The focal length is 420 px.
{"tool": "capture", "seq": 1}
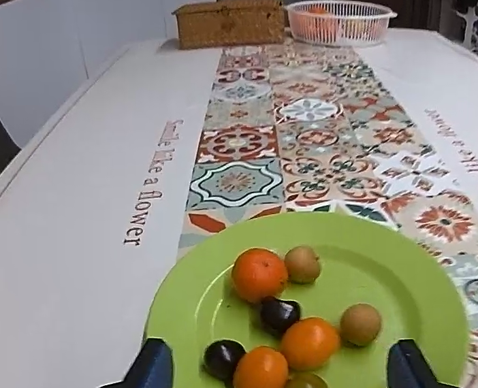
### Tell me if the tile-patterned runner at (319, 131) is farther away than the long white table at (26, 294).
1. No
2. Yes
2

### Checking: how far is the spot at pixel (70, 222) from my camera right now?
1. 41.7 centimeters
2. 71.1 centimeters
1

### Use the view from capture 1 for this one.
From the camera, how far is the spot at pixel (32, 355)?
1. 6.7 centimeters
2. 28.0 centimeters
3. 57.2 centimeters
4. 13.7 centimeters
2

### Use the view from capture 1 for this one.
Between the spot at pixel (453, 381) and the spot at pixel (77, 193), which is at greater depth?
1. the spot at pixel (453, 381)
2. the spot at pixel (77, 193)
2

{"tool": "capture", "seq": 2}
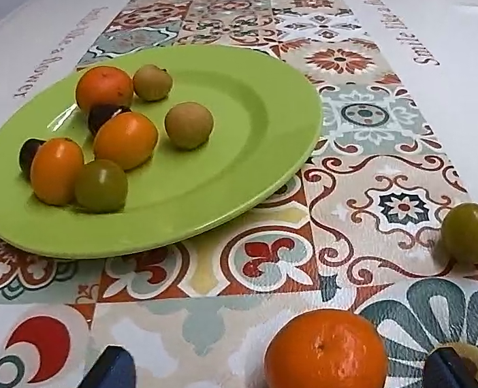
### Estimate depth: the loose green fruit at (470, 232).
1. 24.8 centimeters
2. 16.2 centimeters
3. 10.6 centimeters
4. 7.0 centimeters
2

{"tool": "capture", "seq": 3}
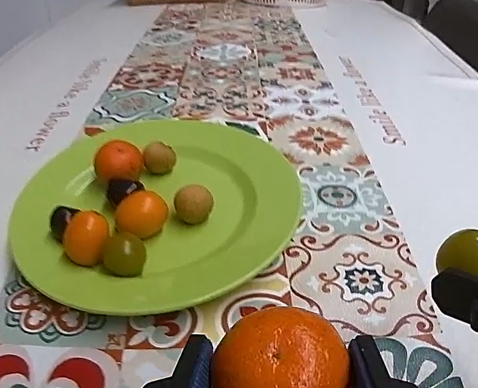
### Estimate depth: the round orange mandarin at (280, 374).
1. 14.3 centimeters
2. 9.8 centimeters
2

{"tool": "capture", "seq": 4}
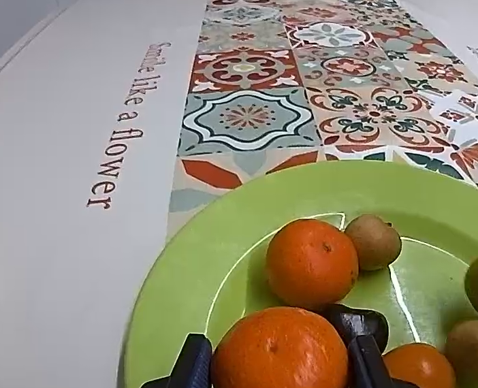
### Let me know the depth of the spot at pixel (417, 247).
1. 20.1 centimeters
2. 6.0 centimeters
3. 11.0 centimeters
1

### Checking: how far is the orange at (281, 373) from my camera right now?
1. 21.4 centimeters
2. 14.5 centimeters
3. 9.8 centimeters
3

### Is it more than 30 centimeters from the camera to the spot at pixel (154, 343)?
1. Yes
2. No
2

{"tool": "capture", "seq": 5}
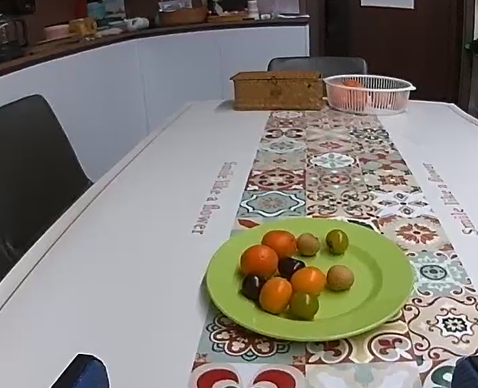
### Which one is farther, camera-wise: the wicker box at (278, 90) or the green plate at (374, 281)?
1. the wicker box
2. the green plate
1

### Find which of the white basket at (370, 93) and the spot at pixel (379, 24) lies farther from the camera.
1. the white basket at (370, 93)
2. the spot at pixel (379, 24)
2

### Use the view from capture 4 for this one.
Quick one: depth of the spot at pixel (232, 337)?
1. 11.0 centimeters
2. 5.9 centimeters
1

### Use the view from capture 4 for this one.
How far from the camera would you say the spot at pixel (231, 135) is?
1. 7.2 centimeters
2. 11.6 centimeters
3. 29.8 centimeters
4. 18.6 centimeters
3

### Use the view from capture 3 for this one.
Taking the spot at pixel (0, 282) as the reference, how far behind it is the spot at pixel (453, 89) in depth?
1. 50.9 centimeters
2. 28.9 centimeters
2

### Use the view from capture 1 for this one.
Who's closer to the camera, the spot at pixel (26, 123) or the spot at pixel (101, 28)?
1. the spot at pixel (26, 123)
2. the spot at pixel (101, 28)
1

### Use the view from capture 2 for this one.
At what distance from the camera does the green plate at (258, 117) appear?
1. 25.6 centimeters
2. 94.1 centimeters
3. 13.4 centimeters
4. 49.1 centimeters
1

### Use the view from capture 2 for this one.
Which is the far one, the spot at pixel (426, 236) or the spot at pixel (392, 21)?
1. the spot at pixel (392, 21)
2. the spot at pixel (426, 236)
1

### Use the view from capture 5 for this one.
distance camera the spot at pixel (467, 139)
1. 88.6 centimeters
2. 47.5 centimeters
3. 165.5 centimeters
1

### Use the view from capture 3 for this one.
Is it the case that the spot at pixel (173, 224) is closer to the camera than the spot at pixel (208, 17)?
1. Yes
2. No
1

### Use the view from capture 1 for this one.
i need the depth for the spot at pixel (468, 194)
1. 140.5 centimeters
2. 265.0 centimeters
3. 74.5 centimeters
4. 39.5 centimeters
4

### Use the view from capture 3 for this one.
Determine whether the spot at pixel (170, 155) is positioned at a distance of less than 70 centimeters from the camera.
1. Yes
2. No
1

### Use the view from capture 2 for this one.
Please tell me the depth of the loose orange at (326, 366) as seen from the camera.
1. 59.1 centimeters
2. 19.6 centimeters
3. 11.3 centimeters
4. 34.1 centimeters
3

